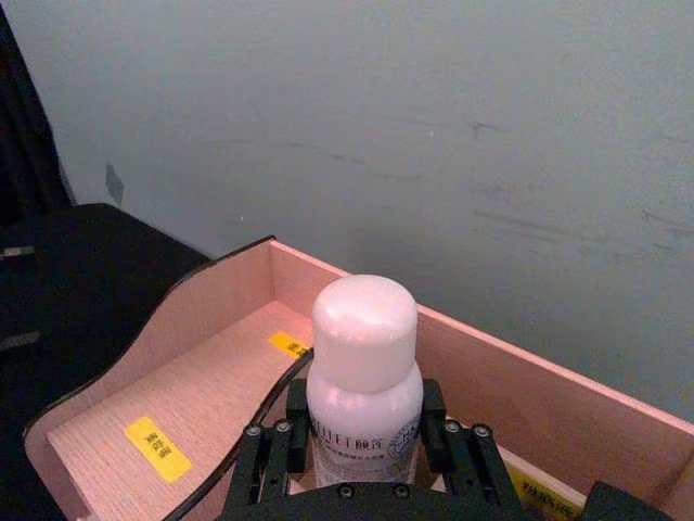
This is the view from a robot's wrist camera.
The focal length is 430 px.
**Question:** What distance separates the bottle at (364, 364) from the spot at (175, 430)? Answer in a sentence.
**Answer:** The Euclidean distance from the bottle at (364, 364) to the spot at (175, 430) measures 166mm.

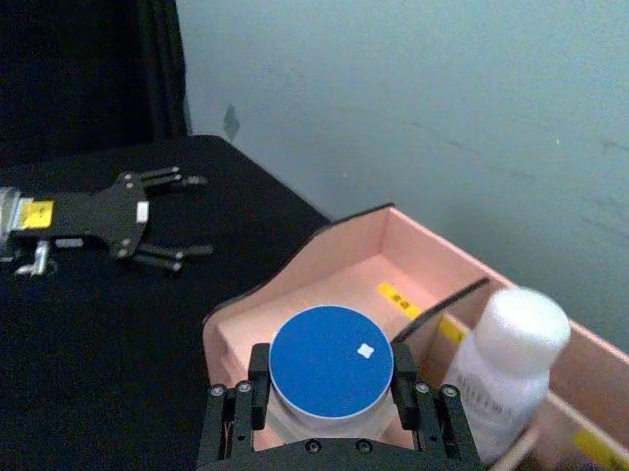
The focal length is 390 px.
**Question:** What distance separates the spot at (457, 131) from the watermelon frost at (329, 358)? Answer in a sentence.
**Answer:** The Euclidean distance from the spot at (457, 131) to the watermelon frost at (329, 358) measures 306mm.

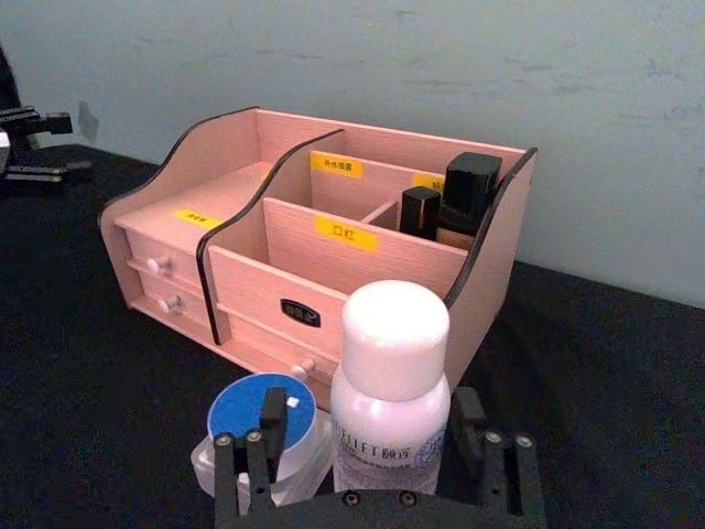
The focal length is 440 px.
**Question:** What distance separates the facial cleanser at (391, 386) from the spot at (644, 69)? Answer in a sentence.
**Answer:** The Euclidean distance from the facial cleanser at (391, 386) to the spot at (644, 69) measures 351mm.

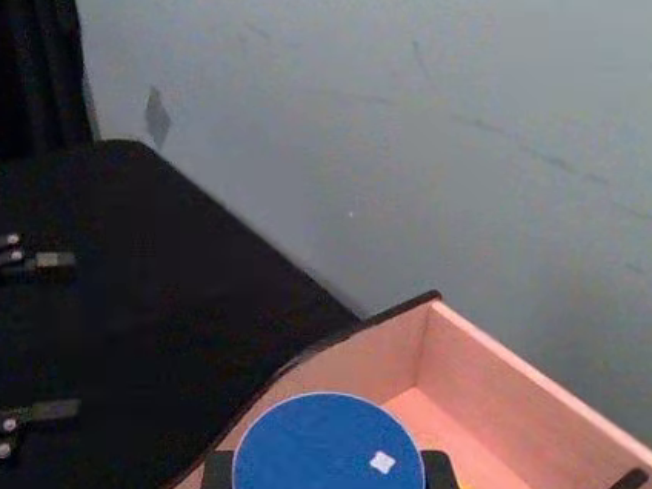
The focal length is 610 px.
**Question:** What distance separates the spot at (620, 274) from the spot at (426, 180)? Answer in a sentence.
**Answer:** The Euclidean distance from the spot at (620, 274) to the spot at (426, 180) measures 131mm.

